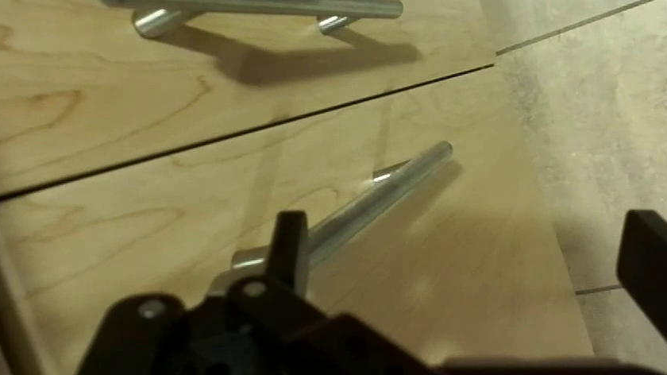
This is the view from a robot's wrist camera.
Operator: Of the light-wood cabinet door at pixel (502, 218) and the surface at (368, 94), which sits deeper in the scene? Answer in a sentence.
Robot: Comparing the light-wood cabinet door at pixel (502, 218) with the surface at (368, 94), the object at greater depth is the light-wood cabinet door at pixel (502, 218).
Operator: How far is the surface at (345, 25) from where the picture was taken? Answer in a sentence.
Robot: The depth of the surface at (345, 25) is 33.5 cm.
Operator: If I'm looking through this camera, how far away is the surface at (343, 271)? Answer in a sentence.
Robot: From the viewpoint of this photo, the surface at (343, 271) is 26.6 cm away.
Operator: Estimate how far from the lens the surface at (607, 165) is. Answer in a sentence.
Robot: The surface at (607, 165) has a depth from the camera of 74.5 cm.
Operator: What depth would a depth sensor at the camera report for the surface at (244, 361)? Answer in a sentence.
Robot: The depth at the surface at (244, 361) is 11.7 cm.
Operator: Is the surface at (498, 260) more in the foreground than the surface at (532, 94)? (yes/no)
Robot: Yes.
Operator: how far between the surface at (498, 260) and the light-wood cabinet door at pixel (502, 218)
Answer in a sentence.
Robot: Taking depth into account, the surface at (498, 260) and the light-wood cabinet door at pixel (502, 218) are 5.1 cm apart.
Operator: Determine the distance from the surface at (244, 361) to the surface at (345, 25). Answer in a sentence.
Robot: A straight line from the surface at (244, 361) to the surface at (345, 25) would be 25.5 cm long.
